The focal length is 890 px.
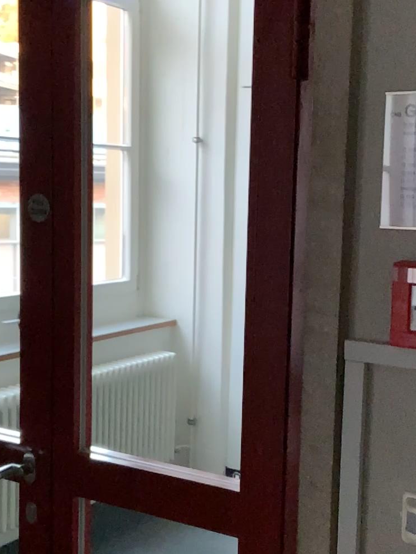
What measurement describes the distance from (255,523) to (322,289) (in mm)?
494

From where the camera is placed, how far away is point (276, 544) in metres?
1.62

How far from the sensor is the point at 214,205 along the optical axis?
4785 millimetres

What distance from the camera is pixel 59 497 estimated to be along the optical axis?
6.21ft

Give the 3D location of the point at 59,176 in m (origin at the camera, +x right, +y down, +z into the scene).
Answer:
(-0.30, -0.20, 1.82)

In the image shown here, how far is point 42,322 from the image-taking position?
74.9 inches

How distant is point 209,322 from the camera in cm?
486

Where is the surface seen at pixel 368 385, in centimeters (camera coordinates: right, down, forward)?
(27, 18, 146)

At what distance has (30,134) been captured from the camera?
1.84 m

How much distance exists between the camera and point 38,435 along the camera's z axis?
6.31 ft

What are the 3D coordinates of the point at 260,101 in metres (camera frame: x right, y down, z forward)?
(0.09, -0.31, 1.55)

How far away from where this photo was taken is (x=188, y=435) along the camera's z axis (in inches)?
193

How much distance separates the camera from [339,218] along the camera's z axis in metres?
1.41
